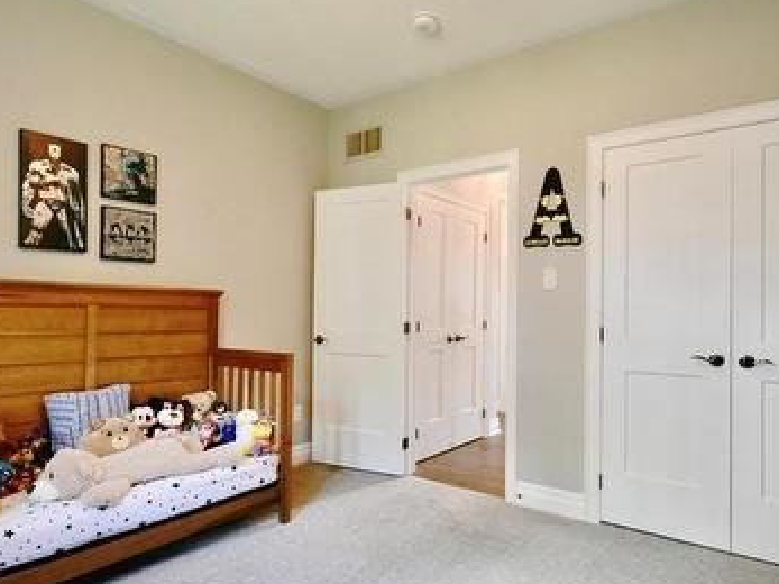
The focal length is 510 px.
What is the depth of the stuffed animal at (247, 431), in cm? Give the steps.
Edge pixels: (248, 408), (243, 453)
Actual size ≈ 23.1 cm
Size in the image = √((248 - 243)² + (453 - 408)²) = 45 px
Distance = focal length × actual size / size in the image = 510 × 23.1 / 45 = 261.8 cm
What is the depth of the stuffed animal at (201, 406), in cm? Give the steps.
Edge pixels: (199, 391), (199, 427)
Actual size ≈ 19.3 cm
Size in the image = 427 - 391 = 36 px
Distance = focal length × actual size / size in the image = 510 × 19.3 / 36 = 273.4 cm
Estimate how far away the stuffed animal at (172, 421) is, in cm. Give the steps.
Edge pixels: (171, 400), (171, 435)
Actual size ≈ 17.3 cm
Size in the image = 435 - 400 = 35 px
Distance = focal length × actual size / size in the image = 510 × 17.3 / 35 = 252.1 cm
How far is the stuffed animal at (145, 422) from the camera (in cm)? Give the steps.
Edge pixels: (145, 404), (145, 437)
Actual size ≈ 16.1 cm
Size in the image = 437 - 404 = 33 px
Distance = focal length × actual size / size in the image = 510 × 16.1 / 33 = 248.8 cm
